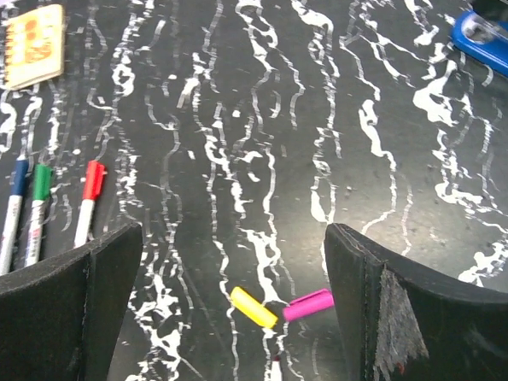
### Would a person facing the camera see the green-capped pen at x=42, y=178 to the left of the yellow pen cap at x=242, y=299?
no

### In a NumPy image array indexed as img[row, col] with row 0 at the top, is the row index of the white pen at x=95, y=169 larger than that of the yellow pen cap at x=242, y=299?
no

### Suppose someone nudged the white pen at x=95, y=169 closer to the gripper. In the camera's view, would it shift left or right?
right

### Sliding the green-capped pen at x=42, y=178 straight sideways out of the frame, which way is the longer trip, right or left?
right

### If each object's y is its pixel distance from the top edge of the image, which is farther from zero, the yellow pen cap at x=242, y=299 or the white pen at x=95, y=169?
the yellow pen cap

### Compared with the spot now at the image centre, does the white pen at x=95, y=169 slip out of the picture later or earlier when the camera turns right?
earlier

